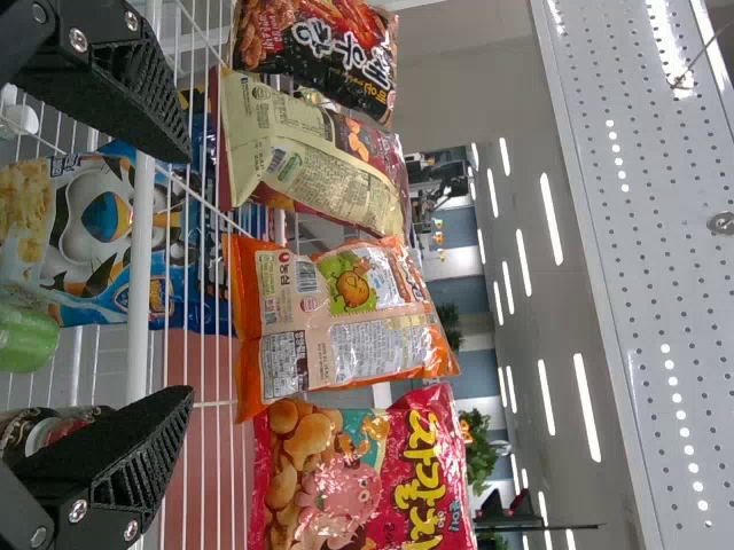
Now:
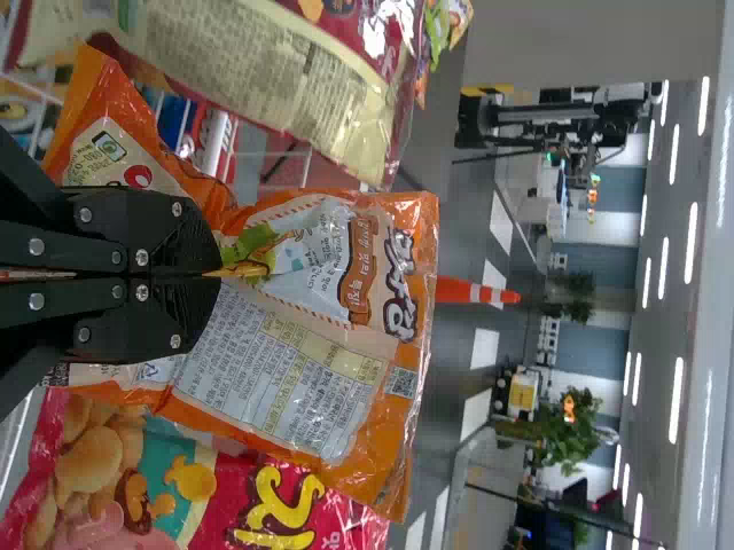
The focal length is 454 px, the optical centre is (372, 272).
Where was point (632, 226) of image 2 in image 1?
[475, 257]
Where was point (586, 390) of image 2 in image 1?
[474, 410]
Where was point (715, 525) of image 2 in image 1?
[622, 363]
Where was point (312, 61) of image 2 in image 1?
[370, 181]
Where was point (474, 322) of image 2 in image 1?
hidden
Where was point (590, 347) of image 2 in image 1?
[467, 371]
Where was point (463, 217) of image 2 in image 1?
hidden
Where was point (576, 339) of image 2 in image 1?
hidden
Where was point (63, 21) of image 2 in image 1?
[257, 179]
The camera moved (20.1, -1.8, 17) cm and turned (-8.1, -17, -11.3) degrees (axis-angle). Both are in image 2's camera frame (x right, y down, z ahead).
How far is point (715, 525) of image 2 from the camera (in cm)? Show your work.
In image 1: (622, 363)
Lens distortion: small
Without the rotation = (622, 363) rotated by (8.1, 17, 11.3) degrees = (802, 383)
Shift in y = 383 - 525 = -142 px
Pixels from centre = 383 - 272 = 111 px
Depth = (focal length * move down - pixels from centre * move ahead) / shift = (454 * (-1.8) - 111 * 17) / (-142) = (-817.2 - 1887) / (-142) = -2704.2 / (-142) = 19.0 cm
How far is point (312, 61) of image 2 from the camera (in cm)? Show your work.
In image 1: (370, 181)
Lens distortion: small
Without the rotation = (370, 181) rotated by (8.1, 17, 11.3) degrees = (538, 121)
Shift in x = 538 - 312 = 226 px
Pixels from centre = 538 - 372 = 166 px
Depth = (focal length * move right - pixels from centre * move ahead) / shift = (454 * 20.1 - 166 * 17) / 226 = (9125.4 - 2822) / 226 = 6303.4 / 226 = 27.9 cm
